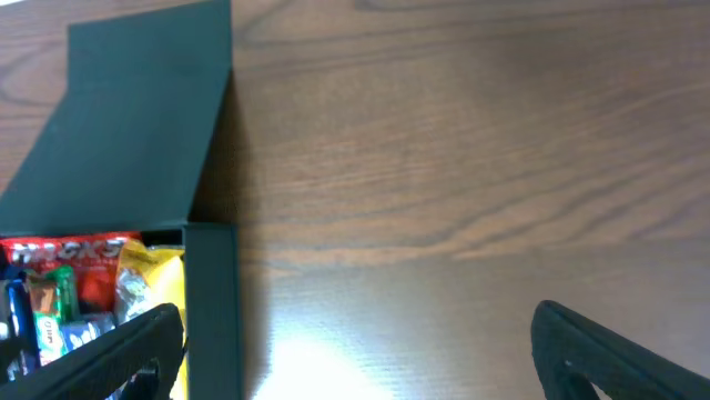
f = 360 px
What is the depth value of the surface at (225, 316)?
31.9 centimeters from the camera.
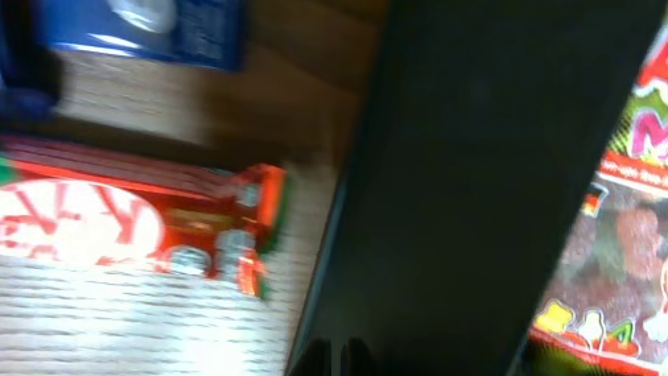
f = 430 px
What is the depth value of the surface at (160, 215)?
10.4 centimeters from the camera.
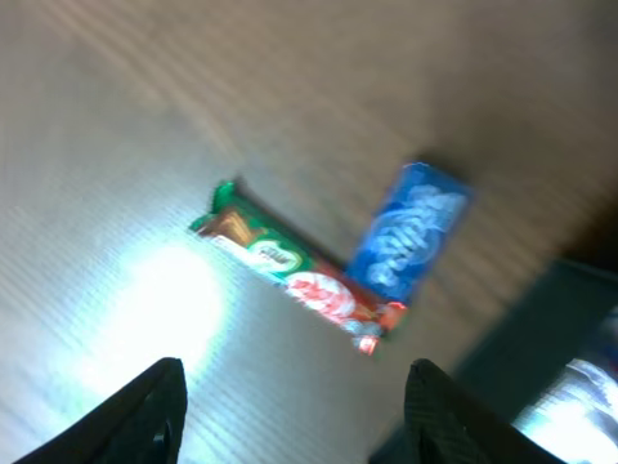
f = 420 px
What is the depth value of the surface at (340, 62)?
25.1 centimeters from the camera.
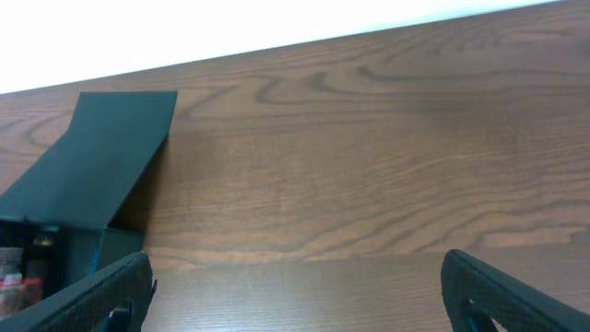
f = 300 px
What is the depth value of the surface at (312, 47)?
50.1 centimeters from the camera.
